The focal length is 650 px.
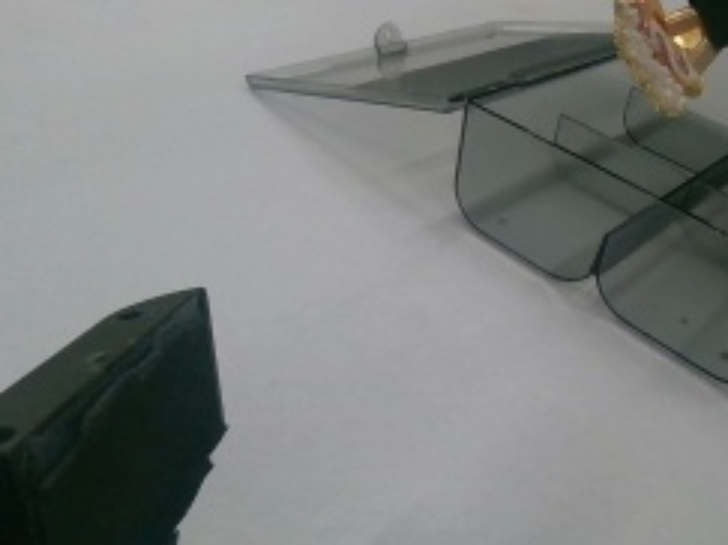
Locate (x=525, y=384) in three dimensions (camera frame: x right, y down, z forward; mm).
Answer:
(44, 30, 170)

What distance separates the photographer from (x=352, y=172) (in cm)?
25.2

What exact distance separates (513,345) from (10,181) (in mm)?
170

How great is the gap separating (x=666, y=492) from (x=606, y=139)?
187mm

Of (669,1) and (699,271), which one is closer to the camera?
(699,271)

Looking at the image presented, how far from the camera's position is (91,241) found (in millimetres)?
208

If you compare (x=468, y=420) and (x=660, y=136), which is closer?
(x=468, y=420)

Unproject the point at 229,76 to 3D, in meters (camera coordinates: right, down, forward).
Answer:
(-0.059, -0.089, 0.311)

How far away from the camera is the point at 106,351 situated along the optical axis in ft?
0.250

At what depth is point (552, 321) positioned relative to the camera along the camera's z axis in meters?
0.190

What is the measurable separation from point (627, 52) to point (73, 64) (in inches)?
9.36

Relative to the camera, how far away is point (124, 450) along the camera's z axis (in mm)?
74

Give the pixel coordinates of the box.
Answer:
[708, 211]

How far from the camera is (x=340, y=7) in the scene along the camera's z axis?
15.96 inches

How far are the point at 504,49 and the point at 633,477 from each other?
28.8cm

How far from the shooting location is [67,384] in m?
0.070

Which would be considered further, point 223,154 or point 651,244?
point 223,154

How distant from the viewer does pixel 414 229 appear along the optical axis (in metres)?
0.225
